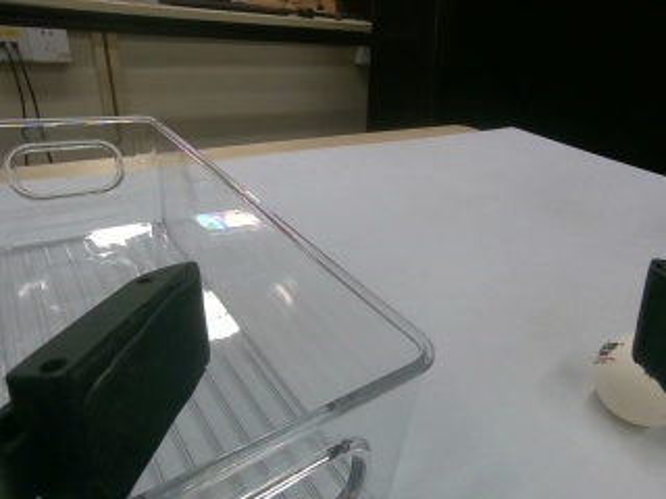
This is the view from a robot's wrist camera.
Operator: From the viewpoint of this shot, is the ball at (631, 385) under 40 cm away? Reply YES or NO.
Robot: YES
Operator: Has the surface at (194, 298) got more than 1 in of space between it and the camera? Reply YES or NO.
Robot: YES
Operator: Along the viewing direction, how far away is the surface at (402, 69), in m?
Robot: The depth is 1.140 m.
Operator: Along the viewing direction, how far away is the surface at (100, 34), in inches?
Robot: Depth: 52.1 in.
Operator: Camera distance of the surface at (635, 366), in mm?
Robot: 175 mm.
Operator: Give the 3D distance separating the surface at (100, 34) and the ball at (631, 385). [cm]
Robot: Close to 153.3 cm.
